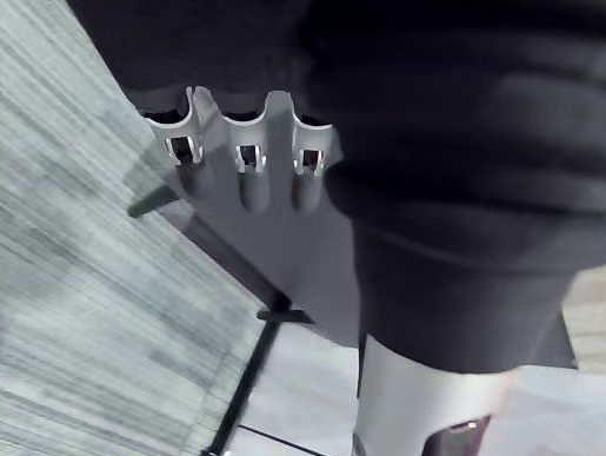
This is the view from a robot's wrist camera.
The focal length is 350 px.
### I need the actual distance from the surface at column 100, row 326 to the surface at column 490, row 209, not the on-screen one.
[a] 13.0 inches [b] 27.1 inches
b

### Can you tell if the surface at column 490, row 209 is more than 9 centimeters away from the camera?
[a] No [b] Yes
a

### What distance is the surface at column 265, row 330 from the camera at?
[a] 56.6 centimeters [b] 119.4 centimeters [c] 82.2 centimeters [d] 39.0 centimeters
c

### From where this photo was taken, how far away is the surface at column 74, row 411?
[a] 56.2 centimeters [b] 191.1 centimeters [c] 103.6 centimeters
a

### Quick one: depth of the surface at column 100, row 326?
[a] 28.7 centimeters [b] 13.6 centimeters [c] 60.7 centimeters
c

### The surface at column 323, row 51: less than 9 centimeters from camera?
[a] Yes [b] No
a

